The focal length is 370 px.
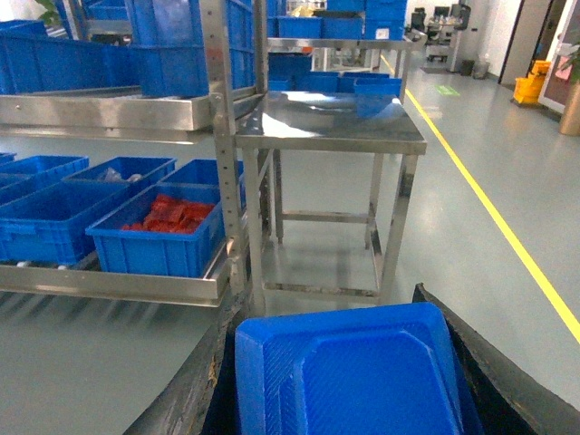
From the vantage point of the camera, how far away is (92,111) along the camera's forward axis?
88.2 cm

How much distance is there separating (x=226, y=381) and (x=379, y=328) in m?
0.032

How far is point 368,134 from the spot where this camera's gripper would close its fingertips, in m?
1.036

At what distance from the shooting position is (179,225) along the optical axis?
1.345 meters

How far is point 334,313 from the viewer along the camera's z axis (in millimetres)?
74

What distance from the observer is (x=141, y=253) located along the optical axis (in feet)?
3.727

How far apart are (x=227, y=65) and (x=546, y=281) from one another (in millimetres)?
1715

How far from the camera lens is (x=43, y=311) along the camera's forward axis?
1528 millimetres

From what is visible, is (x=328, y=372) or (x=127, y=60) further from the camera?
(x=127, y=60)

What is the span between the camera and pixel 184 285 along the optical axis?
1.162 metres

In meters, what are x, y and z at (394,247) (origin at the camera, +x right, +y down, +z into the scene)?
(0.321, 0.070, 1.222)

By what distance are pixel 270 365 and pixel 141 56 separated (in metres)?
1.467

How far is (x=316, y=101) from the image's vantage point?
1.432m

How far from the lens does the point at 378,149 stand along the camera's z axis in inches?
41.04

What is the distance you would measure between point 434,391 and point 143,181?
1.730 meters

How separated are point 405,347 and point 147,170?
2160 mm

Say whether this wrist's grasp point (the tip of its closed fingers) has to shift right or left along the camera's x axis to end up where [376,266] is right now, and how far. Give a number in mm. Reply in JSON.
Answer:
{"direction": "right", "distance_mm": 310}

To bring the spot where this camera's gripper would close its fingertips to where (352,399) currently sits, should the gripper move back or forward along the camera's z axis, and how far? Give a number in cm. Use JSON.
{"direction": "back", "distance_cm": 3.7}

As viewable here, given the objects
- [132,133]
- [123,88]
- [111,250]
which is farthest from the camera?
[123,88]

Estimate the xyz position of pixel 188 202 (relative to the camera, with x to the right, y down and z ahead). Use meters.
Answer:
(-0.448, -0.099, 1.494)

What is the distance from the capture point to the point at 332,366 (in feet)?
0.216

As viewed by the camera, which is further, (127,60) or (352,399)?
(127,60)

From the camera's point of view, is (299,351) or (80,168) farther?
(80,168)

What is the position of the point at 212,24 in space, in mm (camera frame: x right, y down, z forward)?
(-206, -488, 880)

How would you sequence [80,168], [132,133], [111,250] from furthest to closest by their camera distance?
[80,168]
[111,250]
[132,133]

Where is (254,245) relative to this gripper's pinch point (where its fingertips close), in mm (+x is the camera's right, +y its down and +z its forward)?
(-160, 41, 1161)

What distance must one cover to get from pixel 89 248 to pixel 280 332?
4.672 ft
